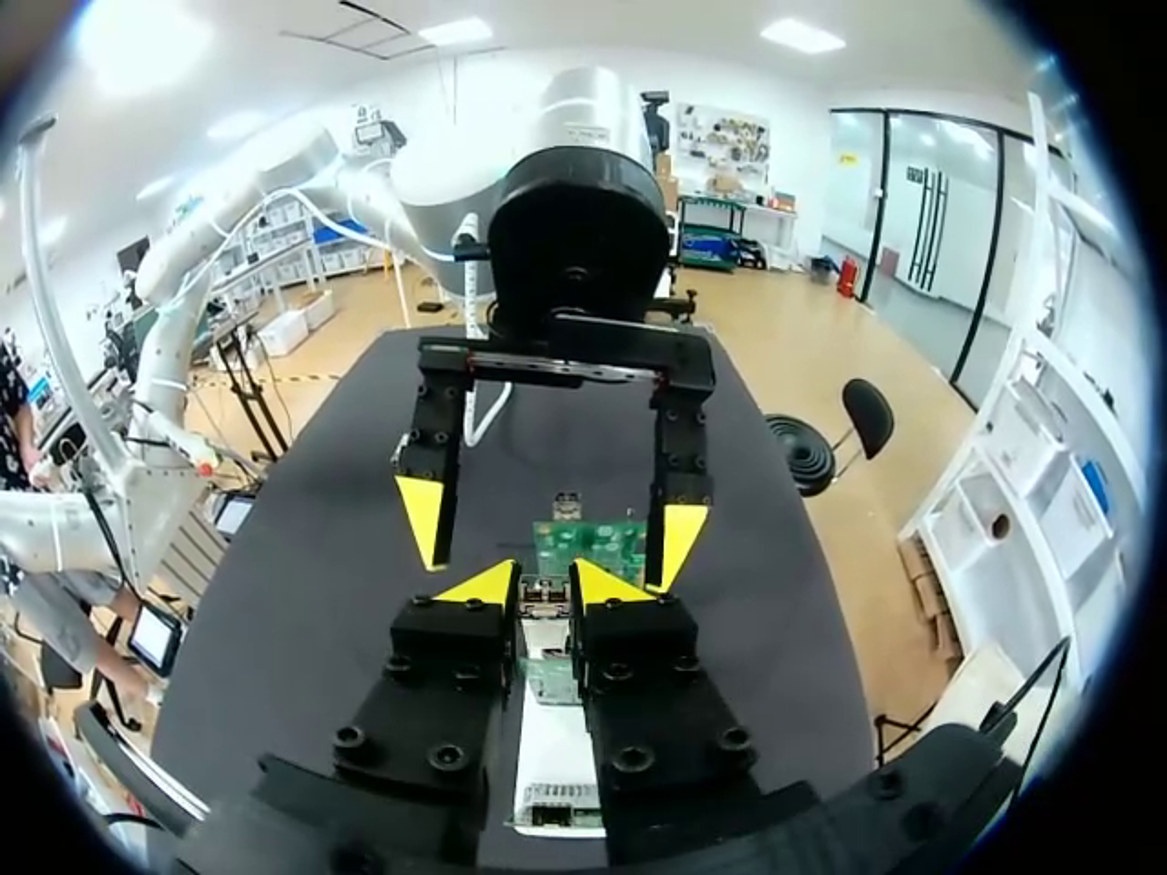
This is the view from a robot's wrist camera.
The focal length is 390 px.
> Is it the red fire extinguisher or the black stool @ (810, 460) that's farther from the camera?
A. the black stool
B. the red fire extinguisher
B
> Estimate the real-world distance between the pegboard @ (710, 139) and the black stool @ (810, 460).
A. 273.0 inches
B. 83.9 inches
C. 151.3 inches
C
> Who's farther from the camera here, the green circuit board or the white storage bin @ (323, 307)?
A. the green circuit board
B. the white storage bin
B
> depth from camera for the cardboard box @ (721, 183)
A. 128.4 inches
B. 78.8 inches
A
